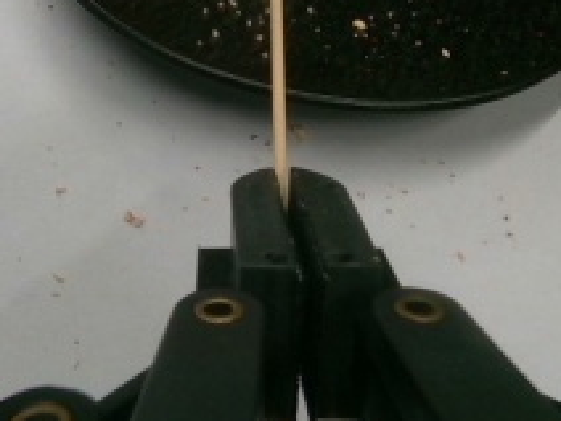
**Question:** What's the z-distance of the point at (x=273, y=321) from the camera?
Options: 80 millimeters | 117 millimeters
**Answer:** 80 millimeters

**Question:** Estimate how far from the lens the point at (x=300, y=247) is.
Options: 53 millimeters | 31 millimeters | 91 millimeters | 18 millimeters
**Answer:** 91 millimeters

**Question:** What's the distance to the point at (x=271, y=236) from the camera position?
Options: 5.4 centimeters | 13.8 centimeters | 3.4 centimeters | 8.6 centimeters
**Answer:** 8.6 centimeters

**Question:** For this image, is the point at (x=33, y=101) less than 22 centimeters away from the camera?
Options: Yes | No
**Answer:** Yes

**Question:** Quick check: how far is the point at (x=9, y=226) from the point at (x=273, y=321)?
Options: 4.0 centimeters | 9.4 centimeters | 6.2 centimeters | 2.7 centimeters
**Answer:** 9.4 centimeters

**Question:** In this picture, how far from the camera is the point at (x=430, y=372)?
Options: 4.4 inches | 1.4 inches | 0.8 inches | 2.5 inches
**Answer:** 2.5 inches

